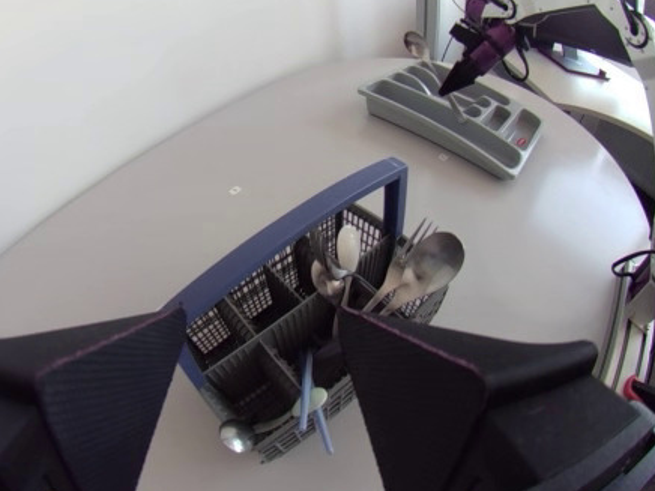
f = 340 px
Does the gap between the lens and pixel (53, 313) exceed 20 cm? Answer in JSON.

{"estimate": true}

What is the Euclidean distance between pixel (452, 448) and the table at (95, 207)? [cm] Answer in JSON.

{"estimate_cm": 67.1}

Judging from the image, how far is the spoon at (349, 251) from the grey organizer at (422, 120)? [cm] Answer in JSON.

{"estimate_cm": 42.3}

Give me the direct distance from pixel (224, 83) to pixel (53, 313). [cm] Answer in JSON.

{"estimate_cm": 62.4}

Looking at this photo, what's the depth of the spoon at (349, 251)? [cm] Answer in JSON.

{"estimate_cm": 28.6}

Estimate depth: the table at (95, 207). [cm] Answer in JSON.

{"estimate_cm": 53.1}

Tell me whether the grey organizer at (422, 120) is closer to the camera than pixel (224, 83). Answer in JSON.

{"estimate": true}

